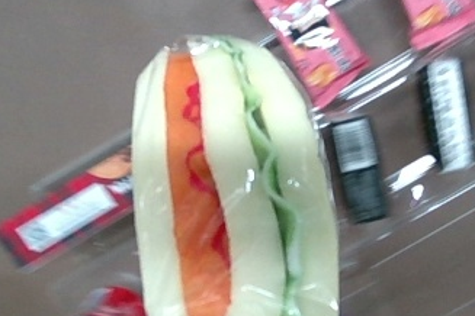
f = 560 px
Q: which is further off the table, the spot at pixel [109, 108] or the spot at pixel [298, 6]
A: The spot at pixel [298, 6] is higher.
